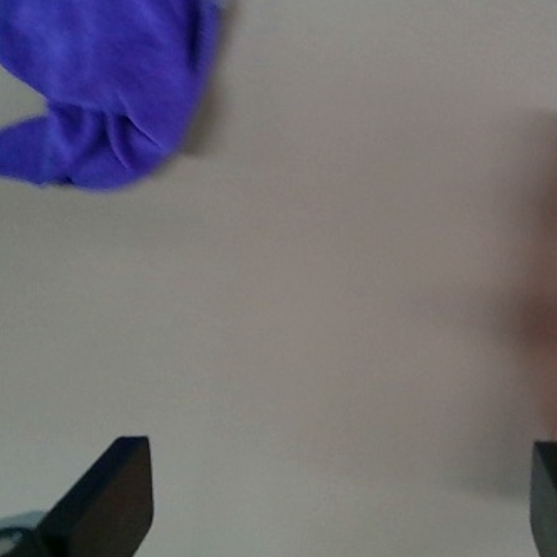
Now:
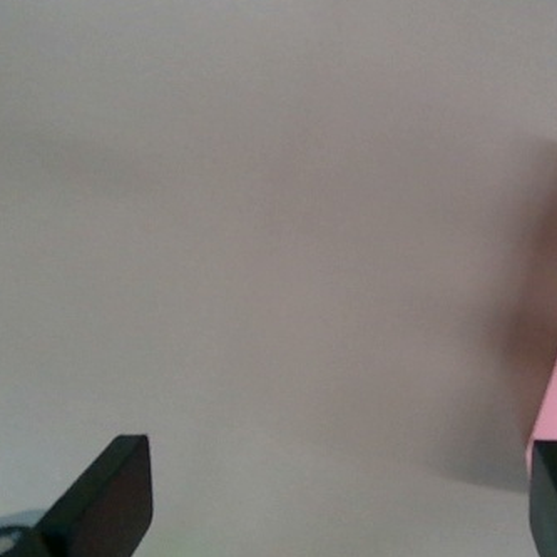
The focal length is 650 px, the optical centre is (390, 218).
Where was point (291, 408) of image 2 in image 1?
[292, 434]
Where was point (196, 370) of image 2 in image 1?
[184, 403]
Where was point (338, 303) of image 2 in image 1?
[327, 315]
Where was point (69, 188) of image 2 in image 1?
[22, 220]
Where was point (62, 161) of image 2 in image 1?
[11, 191]
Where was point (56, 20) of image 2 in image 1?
out of view
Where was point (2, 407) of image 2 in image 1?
out of view
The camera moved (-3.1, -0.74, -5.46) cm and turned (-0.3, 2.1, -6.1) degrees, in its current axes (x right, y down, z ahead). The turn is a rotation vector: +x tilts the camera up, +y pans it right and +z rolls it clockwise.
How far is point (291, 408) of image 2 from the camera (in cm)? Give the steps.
In image 1: (292, 434)
Lens distortion: small
Without the rotation = (292, 434) rotated by (0.3, -2.1, 6.1) degrees = (245, 419)
Disparity in x = 245 − 291 = -46 px
Pixels from centre = 245 − 390 = -145 px
Depth = (focal length × move right − pixels from centre × move ahead) ÷ disparity = (650 × (-3.1) − (-145) × (-5.46)) ÷ (-46) = (-2015 − 791.7) ÷ (-46) = -2806.7 ÷ (-46) = 61.0 cm
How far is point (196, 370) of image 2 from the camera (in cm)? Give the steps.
In image 1: (184, 403)
Lens distortion: small
Without the rotation = (184, 403) rotated by (0.3, -2.1, 6.1) degrees = (139, 377)
Disparity in x = 139 − 196 = -57 px
Pixels from centre = 139 − 390 = -251 px
Depth = (focal length × move right − pixels from centre × move ahead) ÷ disparity = (650 × (-3.1) − (-251) × (-5.46)) ÷ (-57) = (-2015 − 1370.46) ÷ (-57) = -3385.46 ÷ (-57) = 59.4 cm
